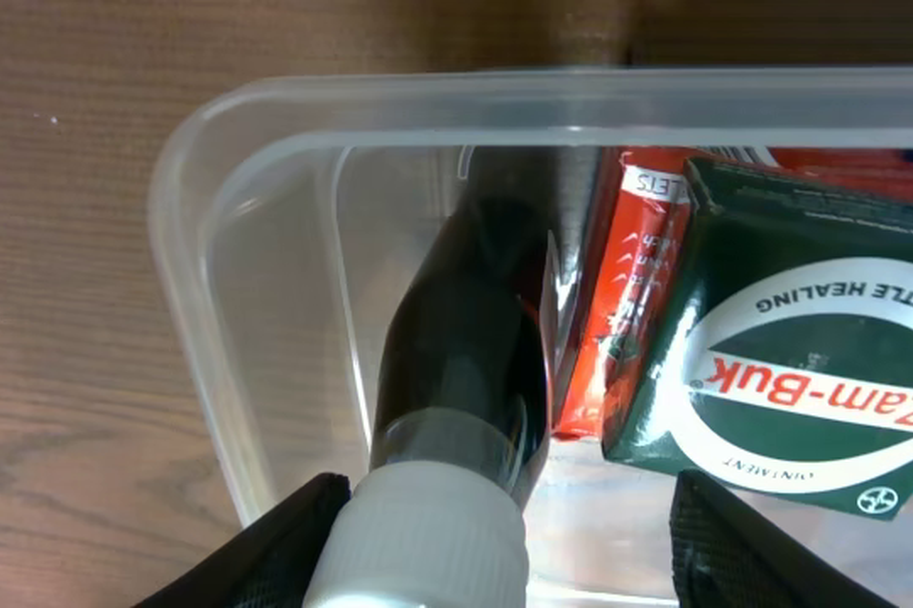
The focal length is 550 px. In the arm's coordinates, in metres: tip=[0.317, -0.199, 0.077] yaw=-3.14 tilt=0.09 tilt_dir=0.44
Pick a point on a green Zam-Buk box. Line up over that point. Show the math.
Green Zam-Buk box: at (844, 323)
Spot straight below the gripper: (520, 281)
Gap right in the image ≈ 0.057 m
Gap up in the image ≈ 0.030 m (as if seen from straight overhead; perspective puts the point's pixel below the landing spot)
Image right, in the arm's axes = (cos(yaw), sin(yaw)) = (cos(-3.14), sin(-3.14)) = (-1.000, -0.002)
Image up, in the arm's axes = (-sin(yaw), cos(yaw)) = (0.002, -1.000)
Move = gap right × image right + gap up × image up = 0.057 × (-1.000, -0.002) + 0.030 × (0.002, -1.000) = (-0.057, -0.030) m
Target = tip + move = (0.317, -0.199) + (-0.057, -0.030) = (0.260, -0.229) m
Distance to move = √((-0.057)² + (-0.030)²) = 0.064 m
Lined up to begin with (within 0.02 m)? 0.064 ≥ 0.02, so no
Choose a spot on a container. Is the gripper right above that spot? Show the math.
Container: at (311, 168)
Spot straight below the gripper: (520, 281)
Gap right in the image ≈ -0.063 m
Gap up in the image ≈ 0.034 m
Image right, in the arm's axes = (cos(yaw), sin(yaw)) = (cos(-3.14), sin(-3.14)) = (-1.000, -0.002)
Image up, in the arm's axes = (-sin(yaw), cos(yaw)) = (0.002, -1.000)
Move = gap right × image right + gap up × image up = -0.063 × (-1.000, -0.002) + 0.034 × (0.002, -1.000) = (0.063, -0.034) m
Target = tip + move = (0.317, -0.199) + (0.063, -0.034) = (0.380, -0.233) m
Distance to move = √(0.063² + (-0.034)²) = 0.072 m
Lined up (within 0.02 m)? 0.072 ≥ 0.02, so no
